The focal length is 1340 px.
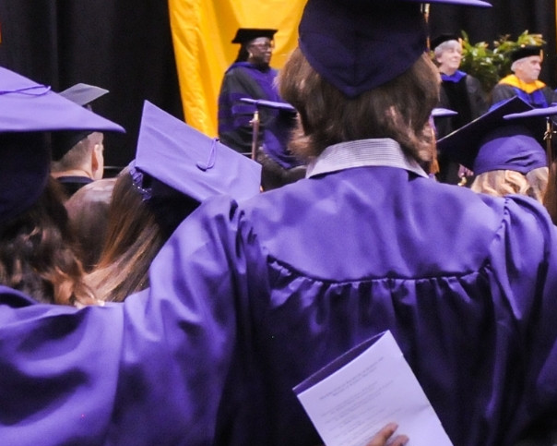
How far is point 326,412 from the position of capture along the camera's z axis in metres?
1.85

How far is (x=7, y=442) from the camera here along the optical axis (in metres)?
1.75

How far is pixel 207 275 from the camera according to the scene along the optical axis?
1837 millimetres

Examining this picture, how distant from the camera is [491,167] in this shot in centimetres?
412

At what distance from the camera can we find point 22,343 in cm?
177

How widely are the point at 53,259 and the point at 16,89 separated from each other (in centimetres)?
28

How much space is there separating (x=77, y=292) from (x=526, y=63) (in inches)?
363

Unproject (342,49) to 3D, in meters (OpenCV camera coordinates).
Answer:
(0.10, -0.26, 2.00)

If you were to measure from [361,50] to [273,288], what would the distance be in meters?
0.39

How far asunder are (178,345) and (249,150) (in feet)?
27.6

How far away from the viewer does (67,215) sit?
208 centimetres

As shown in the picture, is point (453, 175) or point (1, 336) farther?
point (453, 175)

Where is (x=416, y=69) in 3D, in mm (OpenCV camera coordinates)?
(210, -234, 2031)

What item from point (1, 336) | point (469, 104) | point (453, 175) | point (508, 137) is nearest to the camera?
point (1, 336)

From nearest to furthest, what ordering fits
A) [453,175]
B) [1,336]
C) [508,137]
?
[1,336] → [508,137] → [453,175]

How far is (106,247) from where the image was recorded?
2.91m

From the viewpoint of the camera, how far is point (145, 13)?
38.2ft

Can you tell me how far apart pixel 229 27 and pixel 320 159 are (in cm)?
909

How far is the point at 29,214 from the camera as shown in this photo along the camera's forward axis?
1973 millimetres

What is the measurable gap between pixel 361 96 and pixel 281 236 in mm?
259

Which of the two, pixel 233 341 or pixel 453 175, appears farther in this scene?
pixel 453 175

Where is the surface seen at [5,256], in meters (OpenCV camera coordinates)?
(-0.38, 0.05, 1.93)
